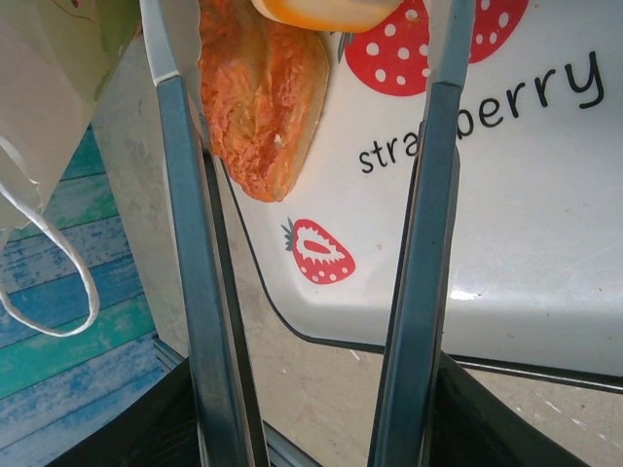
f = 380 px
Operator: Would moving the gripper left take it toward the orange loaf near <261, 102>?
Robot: yes
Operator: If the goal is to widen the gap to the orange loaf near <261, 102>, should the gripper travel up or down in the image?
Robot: down
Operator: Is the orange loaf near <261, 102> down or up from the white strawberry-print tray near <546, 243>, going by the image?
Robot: up
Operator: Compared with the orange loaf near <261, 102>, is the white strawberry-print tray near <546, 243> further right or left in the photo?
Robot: right
